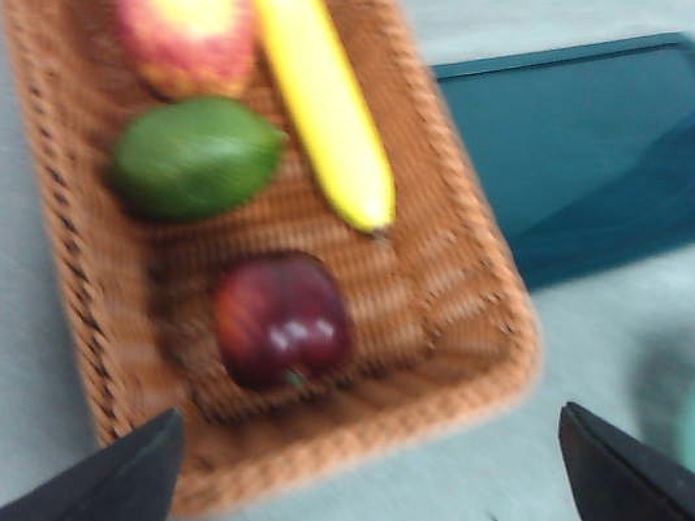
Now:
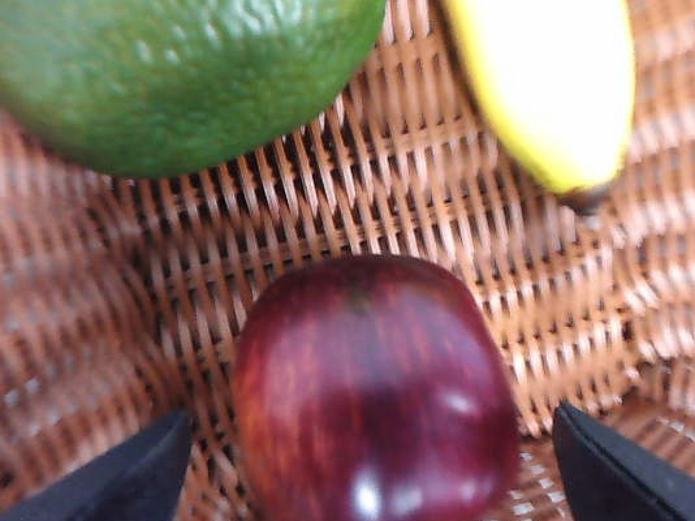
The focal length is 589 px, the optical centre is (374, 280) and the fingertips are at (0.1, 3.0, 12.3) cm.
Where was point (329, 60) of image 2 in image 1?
[256, 169]
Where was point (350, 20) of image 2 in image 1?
[265, 154]
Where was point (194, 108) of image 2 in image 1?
[200, 182]
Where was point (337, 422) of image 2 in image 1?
[266, 309]
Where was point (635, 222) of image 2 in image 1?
[416, 259]
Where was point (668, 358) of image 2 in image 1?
[444, 329]
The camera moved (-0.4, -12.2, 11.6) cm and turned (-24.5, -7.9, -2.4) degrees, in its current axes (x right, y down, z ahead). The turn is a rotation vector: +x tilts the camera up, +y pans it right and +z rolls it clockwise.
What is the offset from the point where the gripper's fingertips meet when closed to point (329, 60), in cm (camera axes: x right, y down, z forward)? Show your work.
Same point in image 1: (256, 169)
Lens distortion: small
Corrected for the turn = (256, 169) rotated by (24.5, 7.9, 2.4) degrees = (336, -134)
Parallax in y = -134 - 60 = -194 px
Pixels from centre = -134 - 280 = -414 px
Depth = (focal length * move down - pixels from centre * move ahead) / parallax = (589 * (-12.2) - (-414) * 11.6) / (-194) = (-7185.8 - (-4802.4)) / (-194) = -2383.4 / (-194) = 12.3 cm
Right of the camera = (x - centre x) * depth / focal length = (329 - 374) * 12.3 / 589 = -0.9 cm
Down from the camera = (y - centre y) * depth / focal length = (60 - 280) * 12.3 / 589 = -4.6 cm
Offset = (right, down, depth) - fingertips = (-0.9, -4.6, 12.3) - (0.1, 3.0, 12.3) = (-1.0, -7.6, 0.0) cm
Between the fingers? no
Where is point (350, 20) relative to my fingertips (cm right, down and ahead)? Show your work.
Same point in image 1: (265, 154)
Lens distortion: small
Corrected for the turn = (265, 154) rotated by (24.5, 7.9, 2.4) degrees = (347, -156)
Parallax in y = -156 - 20 = -176 px
Pixels from centre = -156 - 280 = -436 px
Depth = (focal length * move down - pixels from centre * move ahead) / parallax = (589 * (-12.2) - (-436) * 11.6) / (-176) = (-7185.8 - (-5057.6)) / (-176) = -2128.2 / (-176) = 12.1 cm
Right of the camera = (x - centre x) * depth / focal length = (350 - 374) * 12.1 / 589 = -0.5 cm
Down from the camera = (y - centre y) * depth / focal length = (20 - 280) * 12.1 / 589 = -5.3 cm
Offset = (right, down, depth) - fingertips = (-0.5, -5.3, 12.1) - (0.1, 3.0, 12.3) = (-0.6, -8.3, -0.2) cm
Between the fingers? no
